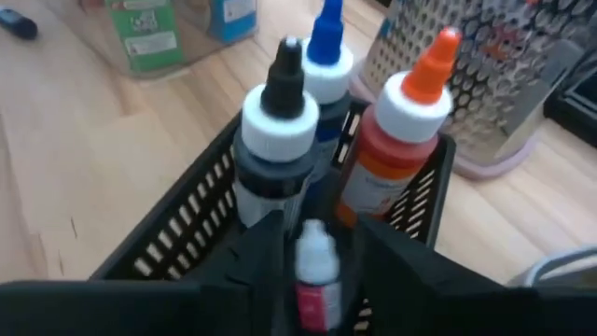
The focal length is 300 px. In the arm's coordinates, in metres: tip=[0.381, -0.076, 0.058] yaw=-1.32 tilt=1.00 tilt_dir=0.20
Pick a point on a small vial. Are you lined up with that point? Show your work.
Small vial: pixel (316, 274)
Spot straight below the gripper: (312, 259)
Offset right in the picture ≈ 0.002 m
Offset up in the picture ≈ -0.006 m
Picture right, in the arm's axes = (cos(yaw), sin(yaw)) = (cos(-1.32), sin(-1.32)) = (0.248, -0.969)
Picture up, in the arm's axes = (-sin(yaw), cos(yaw)) = (0.969, 0.248)
Move = offset right * picture right + offset up * picture up = 0.002 * (0.248, -0.969) + (-0.006) * (0.969, 0.248) = (-0.005, -0.003) m
Goal = tip + move = (0.381, -0.076) + (-0.005, -0.003) = (0.376, -0.079) m
Length of the move = sqrt((-0.005)^2 + (-0.003)^2) = 0.006 m
Lined up (within 0.02 m)? 0.006 < 0.02, so yes
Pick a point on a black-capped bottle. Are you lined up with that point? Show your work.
Black-capped bottle: pixel (275, 140)
Spot straight below the gripper: (312, 259)
Offset right in the picture ≈ -0.019 m
Offset up in the picture ≈ 0.017 m
Picture right, in the arm's axes = (cos(yaw), sin(yaw)) = (cos(-1.32), sin(-1.32)) = (0.248, -0.969)
Picture up, in the arm's axes = (-sin(yaw), cos(yaw)) = (0.969, 0.248)
Move = offset right * picture right + offset up * picture up = -0.019 * (0.248, -0.969) + 0.017 * (0.969, 0.248) = (0.012, 0.023) m
Goal = tip + move = (0.381, -0.076) + (0.012, 0.023) = (0.393, -0.053) m
Length of the move = sqrt(0.012^2 + 0.023^2) = 0.026 m
Lined up (within 0.02 m)? 0.026 >= 0.02, so no
